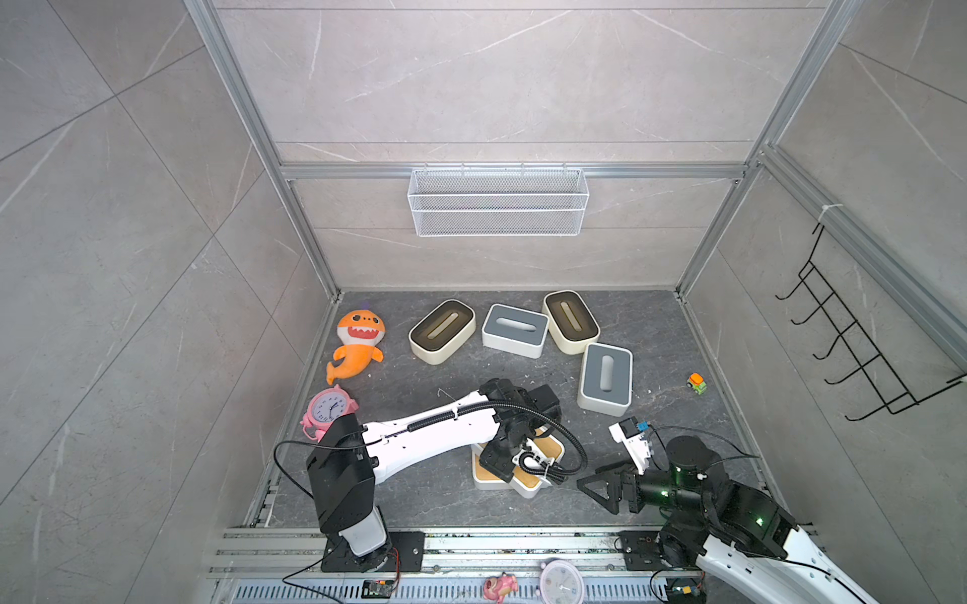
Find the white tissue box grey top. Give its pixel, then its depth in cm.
(607, 374), 99.8 cm
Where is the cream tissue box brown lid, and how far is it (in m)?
(573, 325), 1.060 m
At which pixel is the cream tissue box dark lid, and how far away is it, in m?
(435, 338), 1.025 m
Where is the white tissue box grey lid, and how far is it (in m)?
(524, 330), 1.049 m
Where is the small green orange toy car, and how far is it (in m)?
(697, 382), 0.981 m
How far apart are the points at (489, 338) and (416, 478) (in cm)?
40.7
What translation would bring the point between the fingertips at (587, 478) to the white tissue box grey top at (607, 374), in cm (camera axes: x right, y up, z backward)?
13.5, 15.1, -31.0
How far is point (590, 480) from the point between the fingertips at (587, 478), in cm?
6.1
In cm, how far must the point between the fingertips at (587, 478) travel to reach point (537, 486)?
10.2
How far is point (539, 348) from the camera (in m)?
1.04
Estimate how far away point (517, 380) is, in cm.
101.9
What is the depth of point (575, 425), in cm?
93.4
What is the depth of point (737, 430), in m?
0.94
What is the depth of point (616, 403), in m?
0.90
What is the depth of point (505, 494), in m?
0.82
